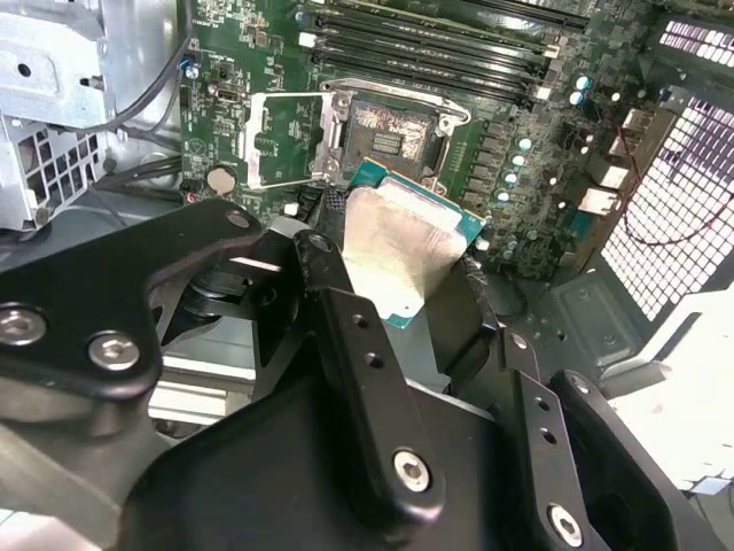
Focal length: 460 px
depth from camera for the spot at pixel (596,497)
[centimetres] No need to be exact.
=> 9 cm
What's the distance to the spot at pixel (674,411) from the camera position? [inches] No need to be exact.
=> 10 in
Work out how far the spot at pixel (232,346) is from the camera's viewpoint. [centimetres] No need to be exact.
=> 25 cm
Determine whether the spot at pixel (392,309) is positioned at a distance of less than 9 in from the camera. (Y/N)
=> Y
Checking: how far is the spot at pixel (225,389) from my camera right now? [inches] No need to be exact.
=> 10 in
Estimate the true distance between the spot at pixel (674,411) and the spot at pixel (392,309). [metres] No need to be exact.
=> 0.20 m
